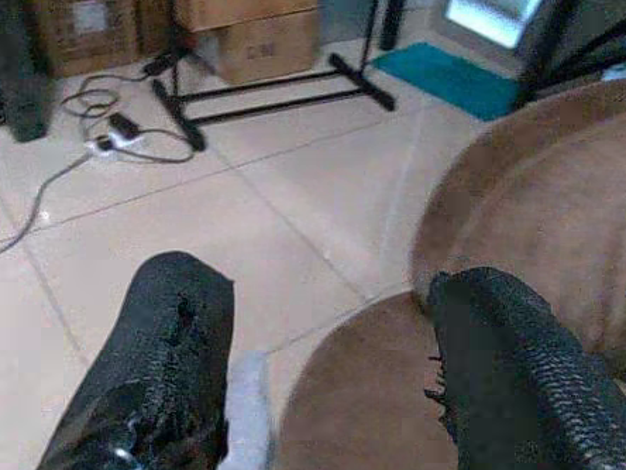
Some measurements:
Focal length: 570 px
Does point (134, 321) appear deeper in the image than point (612, 298)? (Y/N)
N
How far into the scene is point (549, 45), counting from the camera? Roughly is fine. Tell me briefly.
94 centimetres.
Estimate the distance from the camera to point (618, 288). Roughly is fine. Tell me briefly.
Somewhere near 63 centimetres.
Can you tell how far point (498, 227) is from the camera? Roughly is fine. Answer in a sentence.
Point (498, 227) sits about 61 centimetres away.
In this picture, how far from the camera is point (554, 250)? Roughly is fine. Answer in a sentence.
Its depth is about 62 centimetres.
how far away is point (195, 301) from the camera in this shot
Roughly is fine. Tell me briefly.
Around 8 centimetres.
